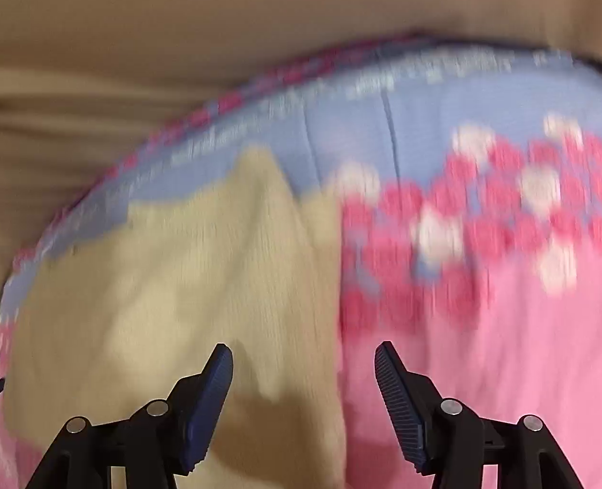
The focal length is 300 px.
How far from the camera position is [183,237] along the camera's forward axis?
0.219 m

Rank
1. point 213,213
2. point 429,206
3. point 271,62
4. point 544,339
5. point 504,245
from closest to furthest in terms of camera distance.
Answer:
point 544,339 < point 504,245 < point 429,206 < point 213,213 < point 271,62

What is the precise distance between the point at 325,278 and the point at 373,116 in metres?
0.156

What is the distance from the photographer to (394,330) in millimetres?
159

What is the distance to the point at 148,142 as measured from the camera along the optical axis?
0.386m

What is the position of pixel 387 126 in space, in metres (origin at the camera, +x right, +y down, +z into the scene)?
(0.071, -0.100, 0.227)

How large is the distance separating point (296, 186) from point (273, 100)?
0.156m

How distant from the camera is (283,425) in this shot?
131 millimetres

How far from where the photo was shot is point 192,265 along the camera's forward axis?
202 millimetres

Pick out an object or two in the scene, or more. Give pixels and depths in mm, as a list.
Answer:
- floral bed cover [518,338]: 127 mm
- beige ribbed garment [188,290]: 192 mm

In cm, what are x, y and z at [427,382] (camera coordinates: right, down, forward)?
(4.1, 4.3, 8.1)

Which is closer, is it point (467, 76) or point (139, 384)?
point (139, 384)

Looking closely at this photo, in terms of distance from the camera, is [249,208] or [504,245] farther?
[249,208]

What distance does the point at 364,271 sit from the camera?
183 millimetres

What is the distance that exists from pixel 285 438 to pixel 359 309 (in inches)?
3.43

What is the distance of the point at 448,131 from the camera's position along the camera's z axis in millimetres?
204

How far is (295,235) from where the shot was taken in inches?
6.99

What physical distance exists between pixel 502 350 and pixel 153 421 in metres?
0.167
